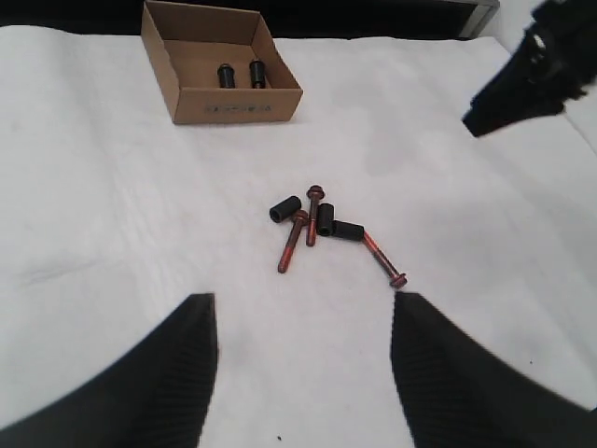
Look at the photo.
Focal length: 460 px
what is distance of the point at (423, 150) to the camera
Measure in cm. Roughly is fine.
63 cm.

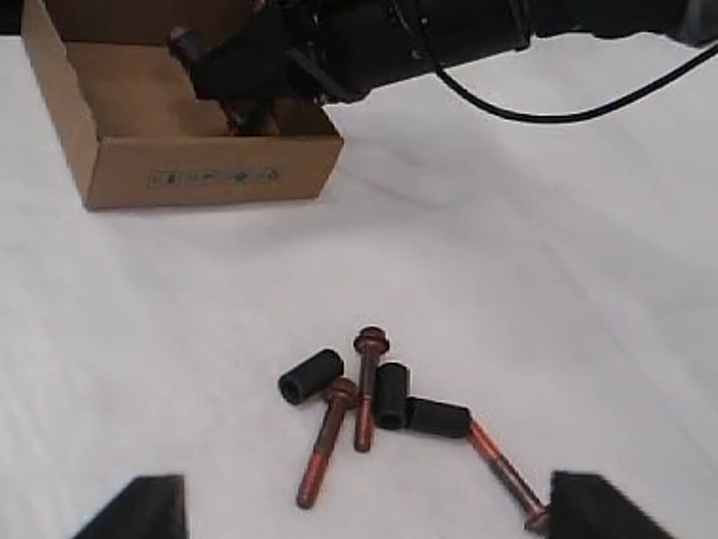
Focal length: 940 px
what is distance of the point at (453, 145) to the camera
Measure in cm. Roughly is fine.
67 cm.

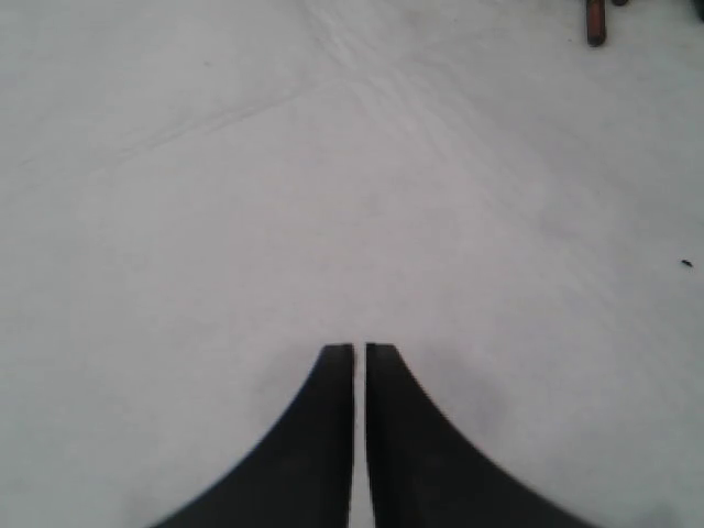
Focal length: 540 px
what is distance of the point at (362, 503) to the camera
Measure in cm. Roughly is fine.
16 cm.

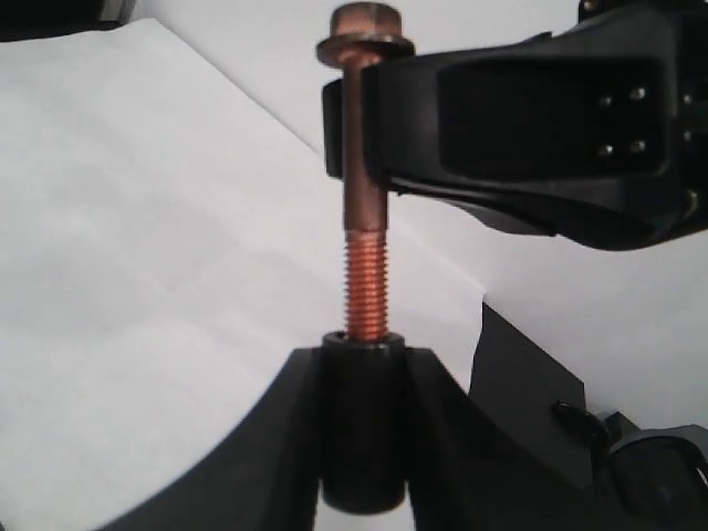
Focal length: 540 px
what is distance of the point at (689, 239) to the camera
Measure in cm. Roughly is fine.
60 cm.

